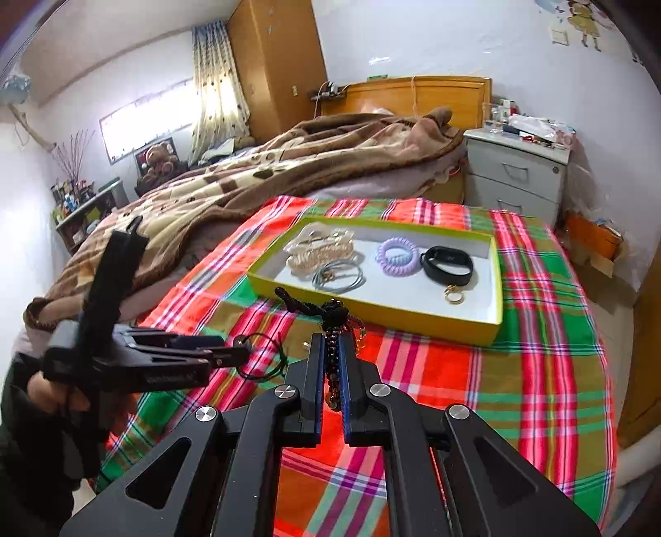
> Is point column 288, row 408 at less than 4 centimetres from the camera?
nope
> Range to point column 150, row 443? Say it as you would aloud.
sixteen centimetres
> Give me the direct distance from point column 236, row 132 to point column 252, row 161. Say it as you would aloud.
one hundred fifty-seven centimetres
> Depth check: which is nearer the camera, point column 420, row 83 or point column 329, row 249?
point column 329, row 249
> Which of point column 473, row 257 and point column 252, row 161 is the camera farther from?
point column 252, row 161
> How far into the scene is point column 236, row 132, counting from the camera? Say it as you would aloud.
two hundred twenty centimetres
